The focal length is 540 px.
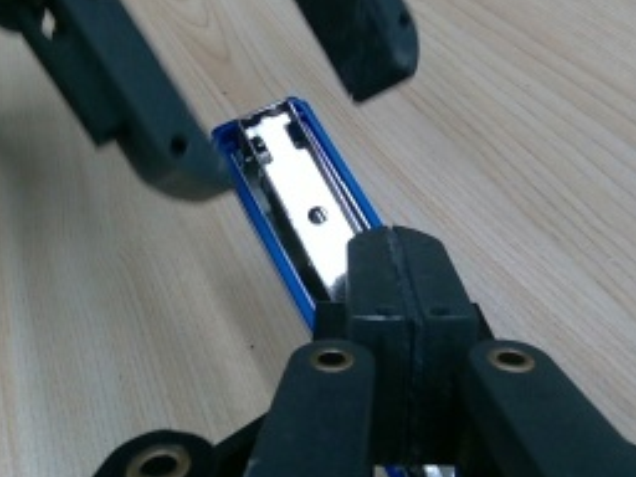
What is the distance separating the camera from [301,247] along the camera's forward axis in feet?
0.394

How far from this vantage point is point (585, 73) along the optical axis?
9.05 inches

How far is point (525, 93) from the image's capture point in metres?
0.227

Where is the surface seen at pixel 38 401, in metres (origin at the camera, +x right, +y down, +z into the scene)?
(-0.084, 0.049, 0.167)

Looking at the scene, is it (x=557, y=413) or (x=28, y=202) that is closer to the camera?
(x=557, y=413)

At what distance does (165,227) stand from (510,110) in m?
0.147

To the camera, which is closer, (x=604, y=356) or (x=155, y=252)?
(x=604, y=356)

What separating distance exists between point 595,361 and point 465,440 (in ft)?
0.314

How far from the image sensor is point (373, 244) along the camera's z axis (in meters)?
0.097

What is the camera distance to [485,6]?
276 mm

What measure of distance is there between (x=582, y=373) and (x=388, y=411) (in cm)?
9.4

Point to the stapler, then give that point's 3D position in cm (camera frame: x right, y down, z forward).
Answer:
[299, 195], at (-0.4, -1.0, 12.1)

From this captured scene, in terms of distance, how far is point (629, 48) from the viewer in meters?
0.237

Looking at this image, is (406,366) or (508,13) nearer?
(406,366)

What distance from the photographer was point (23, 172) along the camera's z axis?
24.0cm

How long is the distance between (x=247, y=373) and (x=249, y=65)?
0.166 meters

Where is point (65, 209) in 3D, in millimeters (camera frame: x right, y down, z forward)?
(-100, -11, 220)

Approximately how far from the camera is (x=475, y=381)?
2.62 inches
